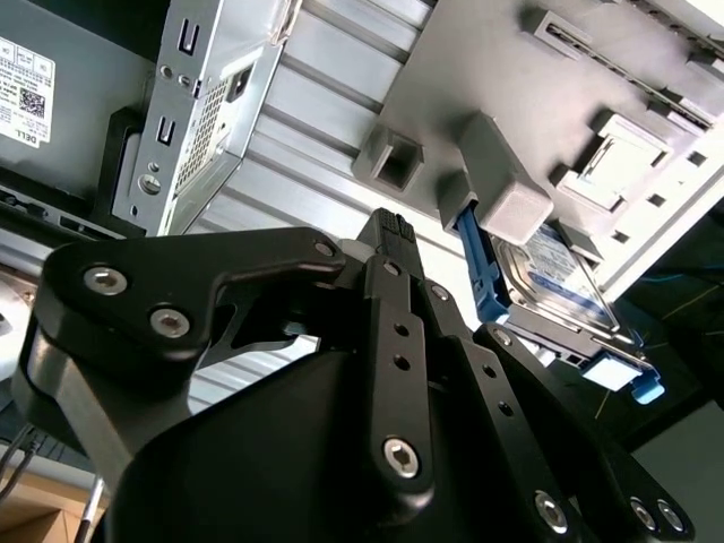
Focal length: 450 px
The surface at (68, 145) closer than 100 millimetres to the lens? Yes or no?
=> no
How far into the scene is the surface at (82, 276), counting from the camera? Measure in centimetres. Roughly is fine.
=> 7 centimetres or so.
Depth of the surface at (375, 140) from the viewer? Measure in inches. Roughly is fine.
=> 14 inches or so.
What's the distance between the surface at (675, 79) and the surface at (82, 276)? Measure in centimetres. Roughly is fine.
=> Looks like 38 centimetres.
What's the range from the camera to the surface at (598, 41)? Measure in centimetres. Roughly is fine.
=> Approximately 30 centimetres.
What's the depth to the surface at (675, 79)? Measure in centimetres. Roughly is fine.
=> I'd say 31 centimetres.
